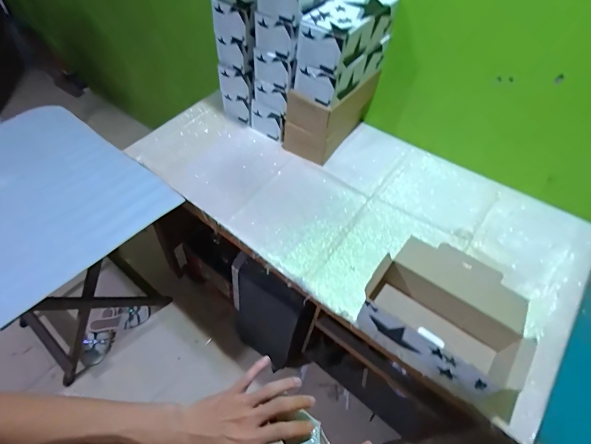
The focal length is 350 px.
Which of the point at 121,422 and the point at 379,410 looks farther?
the point at 379,410

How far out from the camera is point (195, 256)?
5.229 ft

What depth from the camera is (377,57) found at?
1027mm

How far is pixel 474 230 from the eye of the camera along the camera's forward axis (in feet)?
3.341

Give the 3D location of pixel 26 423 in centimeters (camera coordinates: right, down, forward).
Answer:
(-28.2, 21.2, 33.5)

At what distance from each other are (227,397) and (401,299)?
55.3cm

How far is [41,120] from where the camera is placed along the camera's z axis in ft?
3.628

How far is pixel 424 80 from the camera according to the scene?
106.3cm

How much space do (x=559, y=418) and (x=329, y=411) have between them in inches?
30.31

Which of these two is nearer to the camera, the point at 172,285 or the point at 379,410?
the point at 379,410

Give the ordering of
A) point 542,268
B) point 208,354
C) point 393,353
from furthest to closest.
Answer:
point 208,354 → point 542,268 → point 393,353

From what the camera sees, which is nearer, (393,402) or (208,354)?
(393,402)

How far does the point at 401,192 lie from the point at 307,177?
0.910 feet

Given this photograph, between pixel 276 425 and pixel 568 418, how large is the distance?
2.596 ft

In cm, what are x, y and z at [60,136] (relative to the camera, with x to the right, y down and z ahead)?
(-77.7, -28.2, 108.1)

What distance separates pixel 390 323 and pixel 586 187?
72.0 centimetres

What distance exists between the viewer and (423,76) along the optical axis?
3.471ft

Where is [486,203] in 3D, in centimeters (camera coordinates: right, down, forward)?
(52.7, -5.1, 107.1)

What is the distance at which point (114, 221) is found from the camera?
0.946 metres

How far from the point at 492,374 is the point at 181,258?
1449mm

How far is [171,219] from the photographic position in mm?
1428

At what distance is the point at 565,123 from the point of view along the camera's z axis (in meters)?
1.028

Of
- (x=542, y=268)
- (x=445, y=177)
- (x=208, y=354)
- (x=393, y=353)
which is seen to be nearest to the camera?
(x=393, y=353)
